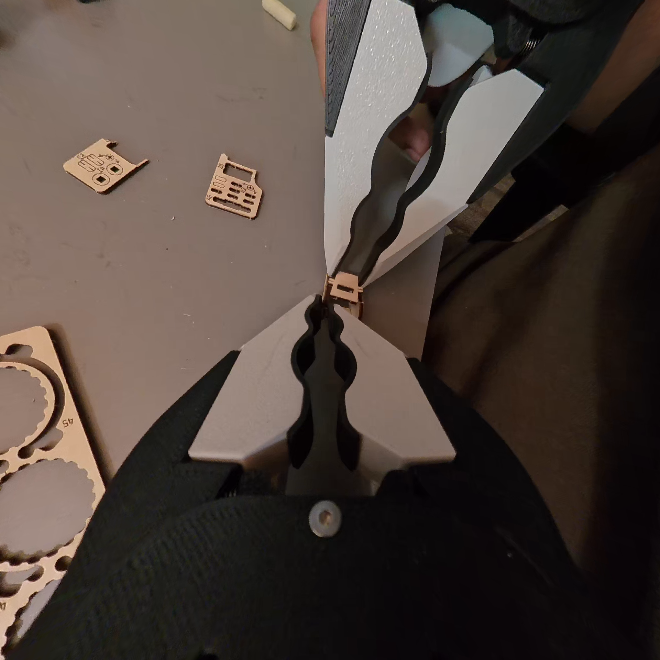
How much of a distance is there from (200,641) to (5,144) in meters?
0.215

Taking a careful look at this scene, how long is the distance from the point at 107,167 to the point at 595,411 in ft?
0.897

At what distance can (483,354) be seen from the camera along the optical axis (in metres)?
0.176

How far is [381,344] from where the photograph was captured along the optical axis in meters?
0.101

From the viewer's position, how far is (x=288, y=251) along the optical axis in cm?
16.7

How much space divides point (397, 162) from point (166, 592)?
0.843 feet

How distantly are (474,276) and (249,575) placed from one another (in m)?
0.234

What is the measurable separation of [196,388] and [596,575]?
0.176 meters

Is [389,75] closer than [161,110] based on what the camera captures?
Yes

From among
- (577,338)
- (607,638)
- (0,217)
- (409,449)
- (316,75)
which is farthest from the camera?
(316,75)

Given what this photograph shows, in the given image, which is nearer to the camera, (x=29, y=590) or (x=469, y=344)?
(x=29, y=590)

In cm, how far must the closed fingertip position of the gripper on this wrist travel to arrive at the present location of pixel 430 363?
8.8

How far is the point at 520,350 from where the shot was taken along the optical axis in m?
0.163

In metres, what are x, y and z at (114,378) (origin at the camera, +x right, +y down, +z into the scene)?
(-0.096, 0.021, 0.123)

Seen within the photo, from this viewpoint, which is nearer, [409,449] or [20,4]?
[409,449]

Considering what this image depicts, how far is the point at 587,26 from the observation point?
0.086 m

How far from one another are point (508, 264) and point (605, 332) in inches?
3.27

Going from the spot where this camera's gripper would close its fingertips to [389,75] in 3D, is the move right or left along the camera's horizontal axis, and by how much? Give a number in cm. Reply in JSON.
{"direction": "right", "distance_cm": 2.1}

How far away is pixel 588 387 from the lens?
0.454 ft

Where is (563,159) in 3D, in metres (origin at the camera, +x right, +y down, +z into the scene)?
(0.207, -0.151, 0.246)

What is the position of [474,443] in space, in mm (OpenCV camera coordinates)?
(35, 28, 68)

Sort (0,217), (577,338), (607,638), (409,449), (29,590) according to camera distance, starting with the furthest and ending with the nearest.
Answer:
(577,338), (0,217), (29,590), (409,449), (607,638)

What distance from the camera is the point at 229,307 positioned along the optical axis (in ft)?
0.483

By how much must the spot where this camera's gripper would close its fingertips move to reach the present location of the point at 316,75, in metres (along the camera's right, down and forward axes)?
(-0.011, -0.183, 0.062)

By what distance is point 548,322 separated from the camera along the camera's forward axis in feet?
0.532

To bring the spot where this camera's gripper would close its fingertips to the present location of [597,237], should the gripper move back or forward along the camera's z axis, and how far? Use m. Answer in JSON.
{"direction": "forward", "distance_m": 0.019}

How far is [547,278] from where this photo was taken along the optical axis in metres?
0.178
